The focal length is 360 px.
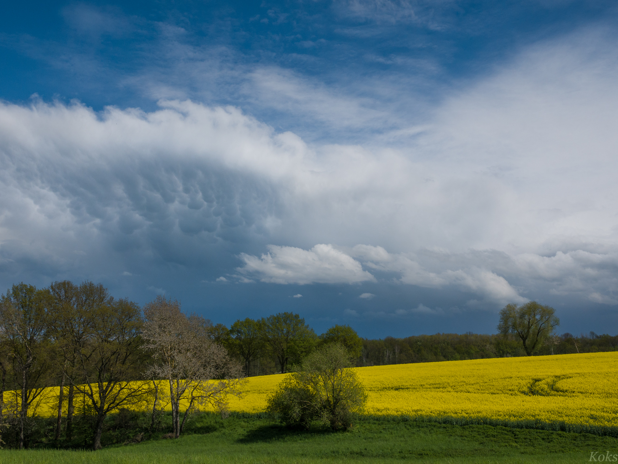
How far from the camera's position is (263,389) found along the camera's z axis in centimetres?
4734

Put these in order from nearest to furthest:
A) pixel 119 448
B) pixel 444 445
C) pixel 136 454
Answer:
1. pixel 136 454
2. pixel 444 445
3. pixel 119 448

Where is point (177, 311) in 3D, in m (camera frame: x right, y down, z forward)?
(-12.74, 7.68, 34.82)

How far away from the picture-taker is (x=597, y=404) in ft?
90.3

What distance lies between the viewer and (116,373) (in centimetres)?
3263

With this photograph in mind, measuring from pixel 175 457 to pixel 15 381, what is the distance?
2941cm

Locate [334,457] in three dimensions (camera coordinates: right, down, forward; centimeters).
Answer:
(166, 1457, 2351)

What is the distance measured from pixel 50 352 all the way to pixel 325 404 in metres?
25.4

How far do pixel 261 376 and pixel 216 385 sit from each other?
27.0 m

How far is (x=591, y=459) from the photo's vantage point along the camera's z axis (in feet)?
60.5

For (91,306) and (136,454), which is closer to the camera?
(136,454)

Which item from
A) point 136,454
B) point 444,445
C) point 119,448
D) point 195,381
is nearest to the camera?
point 136,454

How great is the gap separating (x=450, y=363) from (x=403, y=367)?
291 inches

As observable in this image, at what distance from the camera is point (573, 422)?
25112 millimetres

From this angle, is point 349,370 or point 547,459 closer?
point 547,459

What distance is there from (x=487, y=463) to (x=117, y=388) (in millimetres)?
33752

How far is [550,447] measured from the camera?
73.4 ft

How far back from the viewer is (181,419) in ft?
123

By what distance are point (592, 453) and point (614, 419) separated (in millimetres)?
6678

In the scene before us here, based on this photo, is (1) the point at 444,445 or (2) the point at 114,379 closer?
(1) the point at 444,445

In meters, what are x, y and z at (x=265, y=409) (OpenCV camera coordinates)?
(-4.31, 17.73, 36.04)

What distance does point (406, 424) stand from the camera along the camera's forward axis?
29.2m

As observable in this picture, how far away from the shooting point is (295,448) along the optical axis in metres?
25.7
